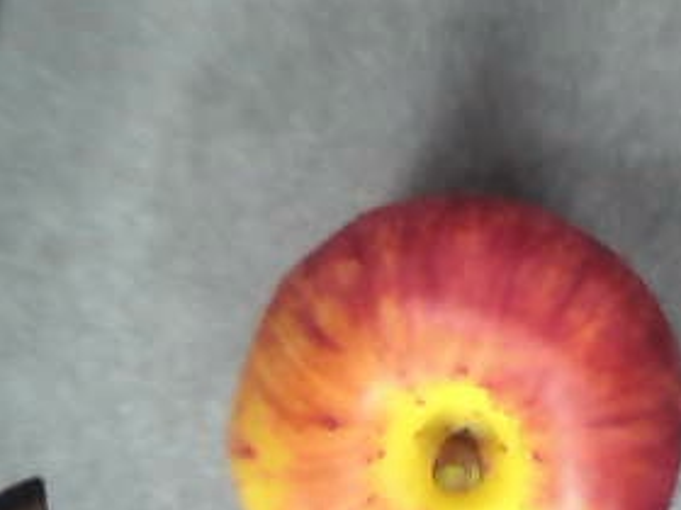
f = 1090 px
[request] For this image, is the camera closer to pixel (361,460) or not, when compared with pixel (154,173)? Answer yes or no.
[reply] Yes
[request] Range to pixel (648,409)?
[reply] 0.150 m
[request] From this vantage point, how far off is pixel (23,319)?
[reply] 0.230 m
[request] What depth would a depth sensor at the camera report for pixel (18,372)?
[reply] 0.230 m
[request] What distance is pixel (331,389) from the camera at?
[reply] 0.157 m
